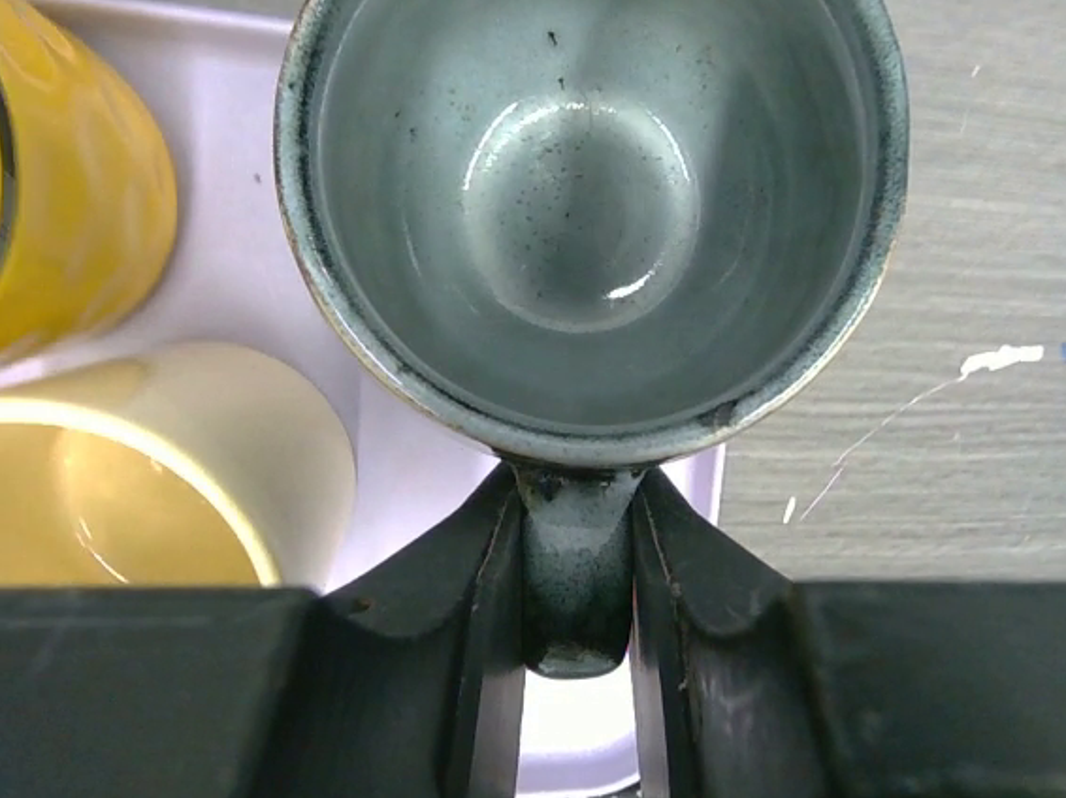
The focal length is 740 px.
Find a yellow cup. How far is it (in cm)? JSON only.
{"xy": [85, 183], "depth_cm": 13.6}
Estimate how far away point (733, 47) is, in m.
0.114
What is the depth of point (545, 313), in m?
0.130
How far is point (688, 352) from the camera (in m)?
0.120
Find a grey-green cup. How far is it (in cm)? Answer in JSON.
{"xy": [592, 157], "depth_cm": 12.9}
